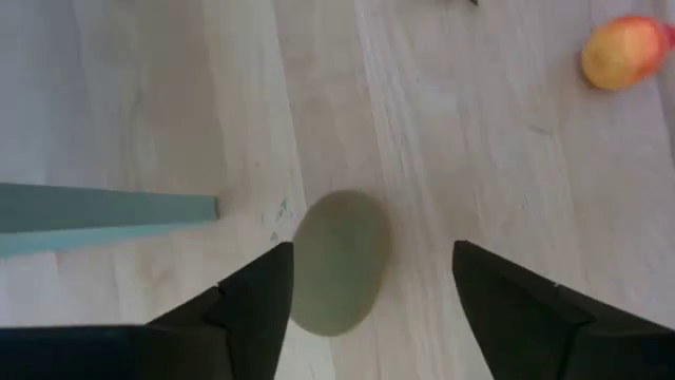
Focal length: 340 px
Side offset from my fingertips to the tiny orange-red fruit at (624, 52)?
My estimate is 4.4 inches to the right.
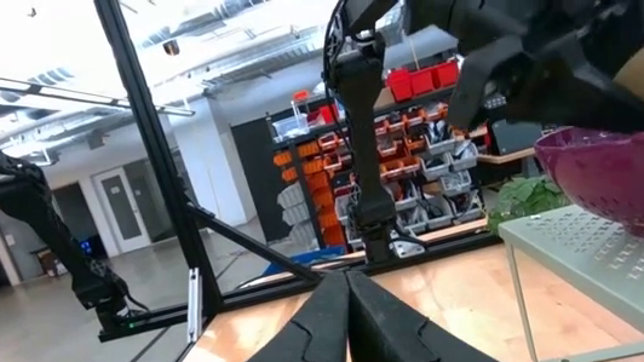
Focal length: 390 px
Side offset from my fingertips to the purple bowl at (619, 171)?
My estimate is 6.2 inches to the right.
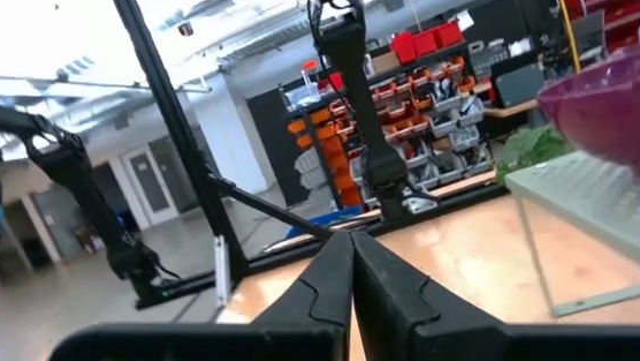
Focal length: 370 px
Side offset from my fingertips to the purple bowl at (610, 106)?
My estimate is 6.1 inches to the right.
